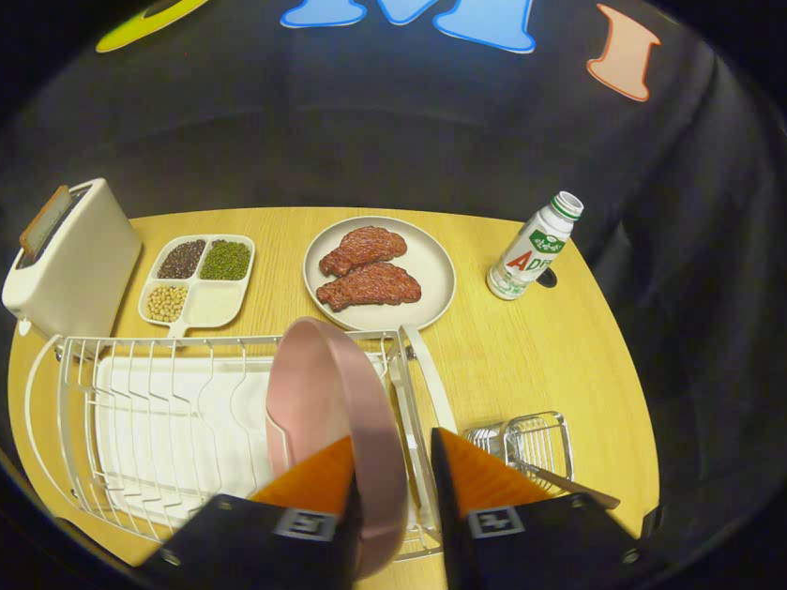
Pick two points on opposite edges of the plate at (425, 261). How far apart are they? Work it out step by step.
True size ≈ 19.8 cm
Opposite edges: (304, 272), (454, 272)
Size in pixels = 454 - 304 = 150 px
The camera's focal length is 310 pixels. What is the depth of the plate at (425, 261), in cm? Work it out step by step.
Depth = focal length × true size / size in pixels = 310 × 19.8 / 150 = 40.9 cm
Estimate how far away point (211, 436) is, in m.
0.24
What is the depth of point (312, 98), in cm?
29.7
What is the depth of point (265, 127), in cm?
32.2
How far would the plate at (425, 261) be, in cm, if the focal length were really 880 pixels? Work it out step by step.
Depth = focal length × true size / size in pixels = 880 × 19.8 / 150 = 116.2 cm
